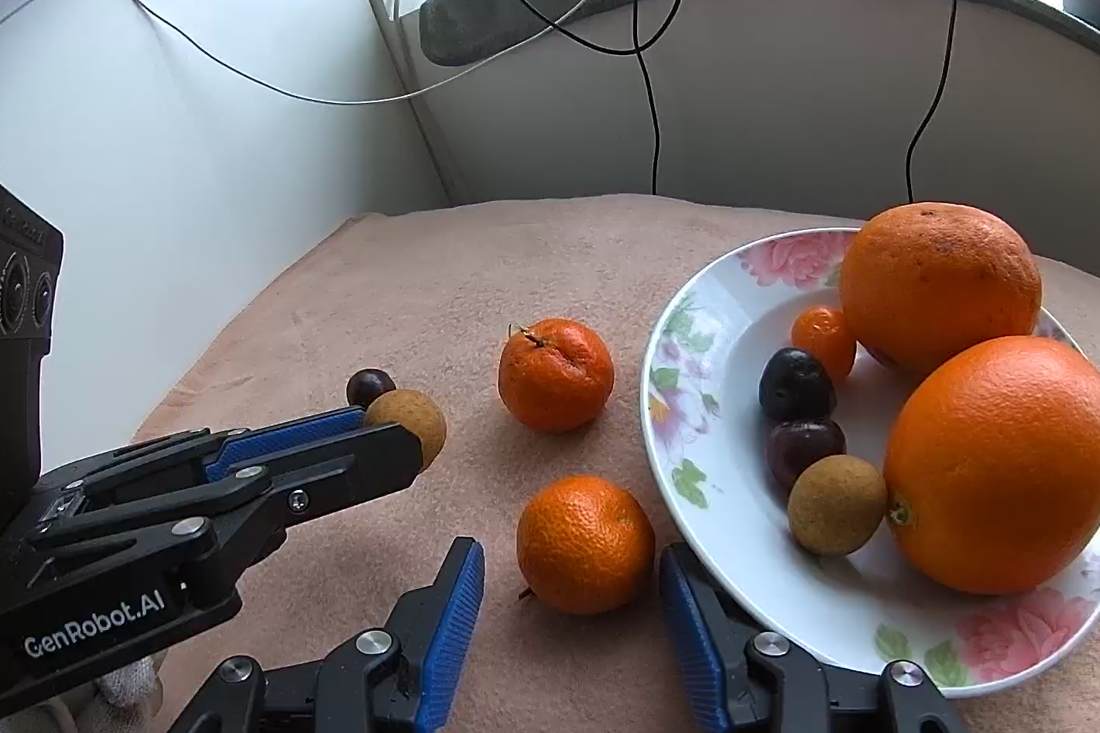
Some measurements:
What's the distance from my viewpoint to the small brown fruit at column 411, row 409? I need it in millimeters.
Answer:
135 mm
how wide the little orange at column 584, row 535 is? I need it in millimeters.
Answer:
35 mm
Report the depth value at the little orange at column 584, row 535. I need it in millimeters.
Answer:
111 mm
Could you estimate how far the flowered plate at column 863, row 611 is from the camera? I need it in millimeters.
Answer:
91 mm
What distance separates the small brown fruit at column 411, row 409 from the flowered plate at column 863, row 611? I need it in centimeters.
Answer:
13.3 cm
